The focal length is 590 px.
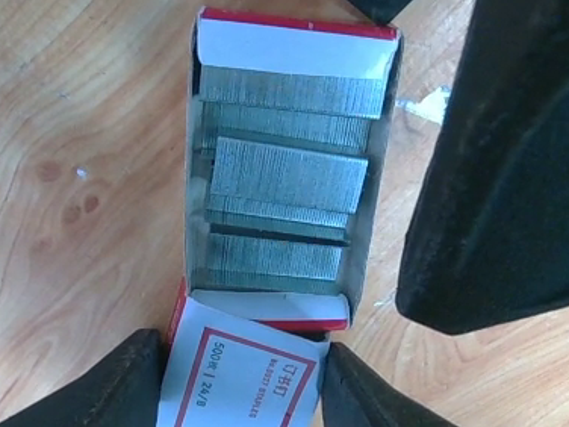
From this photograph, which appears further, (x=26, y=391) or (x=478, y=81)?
(x=26, y=391)

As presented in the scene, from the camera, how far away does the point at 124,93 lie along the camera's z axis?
12.4 centimetres

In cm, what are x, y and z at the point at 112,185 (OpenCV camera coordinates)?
(-3.8, -0.6, 13.1)

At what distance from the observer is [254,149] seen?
123mm

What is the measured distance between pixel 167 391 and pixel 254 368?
0.88 inches

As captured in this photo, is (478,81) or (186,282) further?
(186,282)

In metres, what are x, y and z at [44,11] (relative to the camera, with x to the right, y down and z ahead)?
(-0.047, -0.040, 0.118)

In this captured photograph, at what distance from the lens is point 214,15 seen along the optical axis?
0.11 meters

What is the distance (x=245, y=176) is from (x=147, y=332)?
45mm

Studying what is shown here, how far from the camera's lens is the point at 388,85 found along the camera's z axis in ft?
0.40

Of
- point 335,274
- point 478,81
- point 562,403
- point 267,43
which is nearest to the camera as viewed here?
point 478,81

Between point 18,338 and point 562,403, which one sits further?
point 562,403

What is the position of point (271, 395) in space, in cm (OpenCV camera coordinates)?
(-0.3, 4.4, 13.9)

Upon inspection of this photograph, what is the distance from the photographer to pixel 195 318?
0.13 m

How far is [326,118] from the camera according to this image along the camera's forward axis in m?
0.12

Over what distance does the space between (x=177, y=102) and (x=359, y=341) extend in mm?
75

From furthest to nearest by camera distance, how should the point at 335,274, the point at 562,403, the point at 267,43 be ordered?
the point at 562,403, the point at 335,274, the point at 267,43

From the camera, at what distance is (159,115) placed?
12.7 centimetres

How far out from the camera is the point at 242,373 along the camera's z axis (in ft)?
0.45

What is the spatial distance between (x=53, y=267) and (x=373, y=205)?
7.6cm

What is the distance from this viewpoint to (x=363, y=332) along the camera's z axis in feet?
0.49

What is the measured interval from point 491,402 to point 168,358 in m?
0.09

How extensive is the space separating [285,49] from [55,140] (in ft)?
0.17
